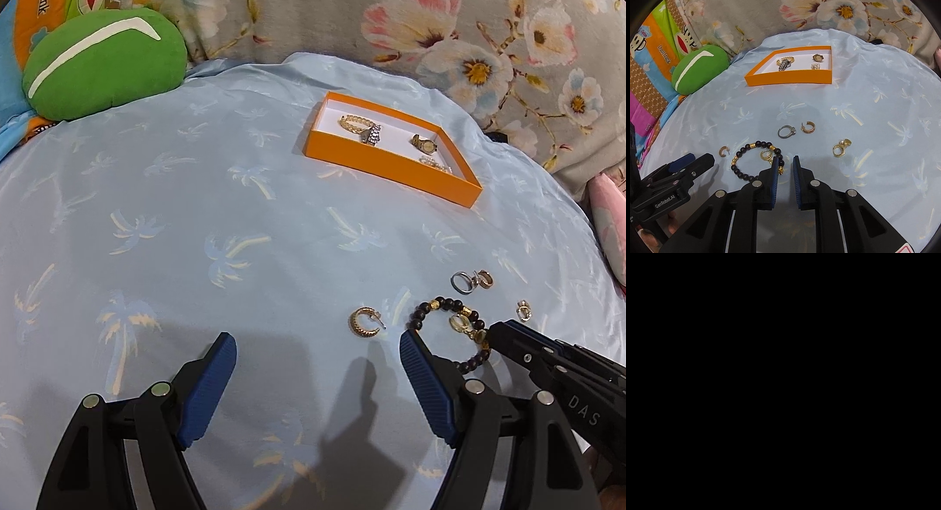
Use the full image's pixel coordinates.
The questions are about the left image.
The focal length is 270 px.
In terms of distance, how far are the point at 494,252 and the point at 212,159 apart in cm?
29.5

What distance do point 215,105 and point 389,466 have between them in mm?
441

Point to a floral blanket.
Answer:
[491,42]

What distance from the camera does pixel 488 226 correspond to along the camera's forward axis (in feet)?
0.86

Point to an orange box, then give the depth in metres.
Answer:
[385, 169], 0.266 metres

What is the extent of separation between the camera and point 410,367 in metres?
0.10

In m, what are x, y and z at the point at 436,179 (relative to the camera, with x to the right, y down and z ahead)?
(0.134, -0.083, 0.262)

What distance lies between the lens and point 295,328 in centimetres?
13.6

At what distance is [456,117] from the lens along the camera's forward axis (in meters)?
0.43

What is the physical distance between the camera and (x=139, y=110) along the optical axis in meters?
0.29

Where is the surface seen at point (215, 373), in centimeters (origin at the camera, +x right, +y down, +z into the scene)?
(-3.7, 4.4, 8.9)

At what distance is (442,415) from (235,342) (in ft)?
0.30

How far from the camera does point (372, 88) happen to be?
43.3cm

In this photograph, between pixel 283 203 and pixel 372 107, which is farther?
pixel 372 107

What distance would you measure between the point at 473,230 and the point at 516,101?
1.576 ft

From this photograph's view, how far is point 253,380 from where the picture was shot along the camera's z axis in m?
0.11

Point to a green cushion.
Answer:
(102, 68)

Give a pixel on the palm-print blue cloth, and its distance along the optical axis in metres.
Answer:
[184, 239], 0.160 metres

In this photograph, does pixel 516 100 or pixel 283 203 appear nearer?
pixel 283 203

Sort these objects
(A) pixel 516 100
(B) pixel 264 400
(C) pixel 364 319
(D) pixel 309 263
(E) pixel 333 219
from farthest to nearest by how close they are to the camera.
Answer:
(A) pixel 516 100
(E) pixel 333 219
(D) pixel 309 263
(C) pixel 364 319
(B) pixel 264 400

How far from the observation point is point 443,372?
0.261 ft

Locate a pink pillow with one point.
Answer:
(622,235)
